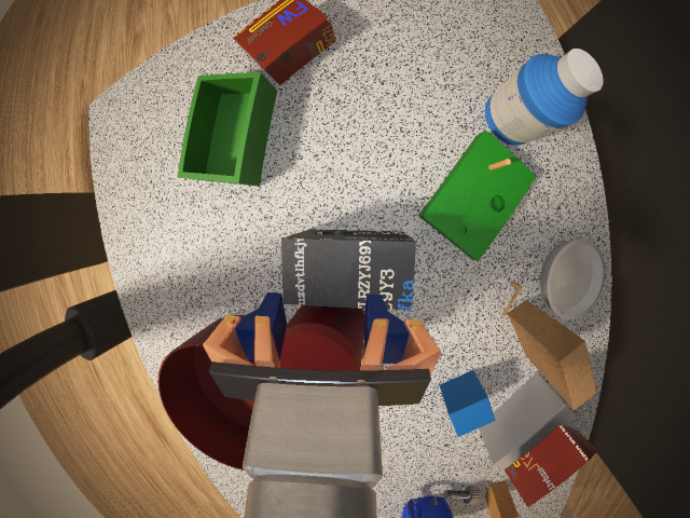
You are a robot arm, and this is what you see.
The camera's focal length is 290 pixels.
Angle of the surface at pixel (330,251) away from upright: 90 degrees
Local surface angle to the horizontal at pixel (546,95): 58 degrees
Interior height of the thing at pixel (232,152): 1.6 in
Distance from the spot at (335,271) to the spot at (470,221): 4.8 in
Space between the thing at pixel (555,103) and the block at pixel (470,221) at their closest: 0.6 in
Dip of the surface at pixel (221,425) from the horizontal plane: 89 degrees
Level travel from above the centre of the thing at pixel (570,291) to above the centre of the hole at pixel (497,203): 4.8 in
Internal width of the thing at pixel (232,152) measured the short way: 2.2 in
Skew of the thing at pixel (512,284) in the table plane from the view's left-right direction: 62 degrees
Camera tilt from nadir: 11 degrees
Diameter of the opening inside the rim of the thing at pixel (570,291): 2.9 in
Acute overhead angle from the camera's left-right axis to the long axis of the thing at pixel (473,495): 16 degrees
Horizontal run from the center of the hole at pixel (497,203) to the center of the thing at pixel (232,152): 9.7 in
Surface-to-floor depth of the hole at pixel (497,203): 0.3 in
